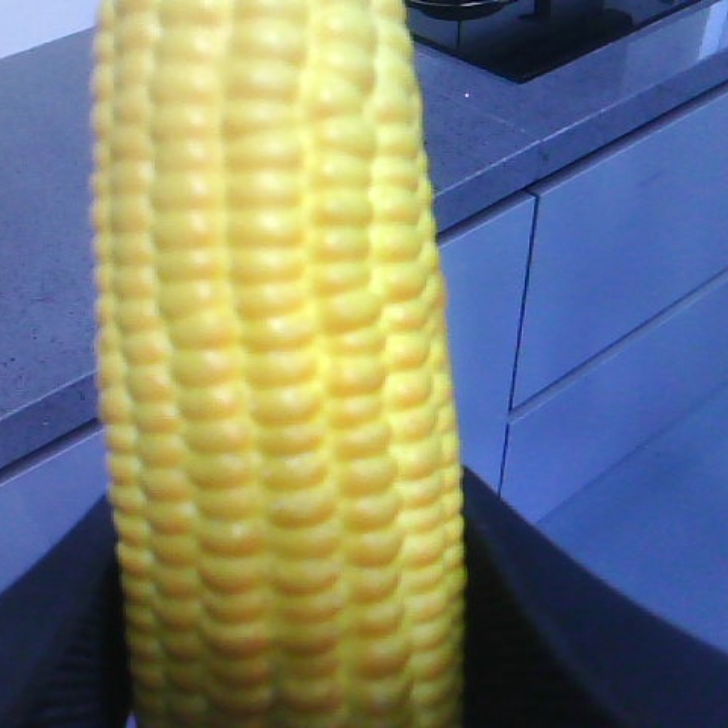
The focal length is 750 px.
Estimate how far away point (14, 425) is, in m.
0.508
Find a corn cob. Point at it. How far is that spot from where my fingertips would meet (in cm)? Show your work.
Where the fingertips would meet: at (287, 526), depth ≈ 12.0 cm
Corn cob: at (275, 405), depth ≈ 8.8 cm
Forward = object depth − fingertip depth = 8.8 − 12.0 = -3.2 cm
Right of the fingertips ≈ -0.1 cm
Down from the fingertips ≈ -2.2 cm
Total distance = √(forward² + right² + down²) = √((-3.2)² + (-0.1)² + (-2.2)²) = 3.9 cm
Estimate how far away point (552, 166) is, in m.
0.713
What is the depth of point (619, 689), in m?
0.062
